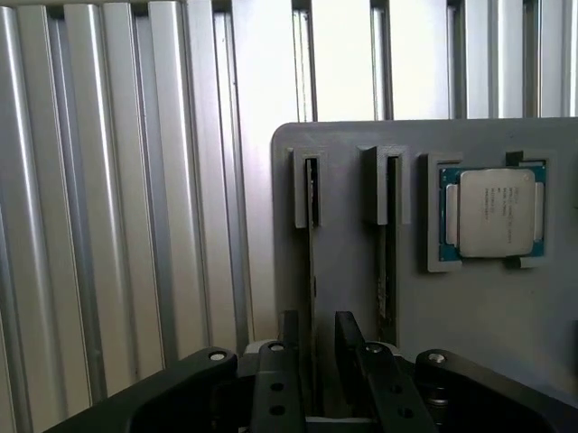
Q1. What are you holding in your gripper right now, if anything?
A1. Nothing that can be seen.

Q2. Who's farther from the camera here, the spot at <538, 309> or the spot @ <311, 262>?
A2. the spot at <538, 309>

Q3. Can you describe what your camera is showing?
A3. A black gripper is over a ridged metallic surface and a grey plate with slots and raised holders, one of which has a computer processor in it.

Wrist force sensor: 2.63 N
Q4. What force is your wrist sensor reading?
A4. My wrist force sensor reads 2.63 N.

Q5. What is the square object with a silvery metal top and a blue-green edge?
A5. A computer processor (CPU).

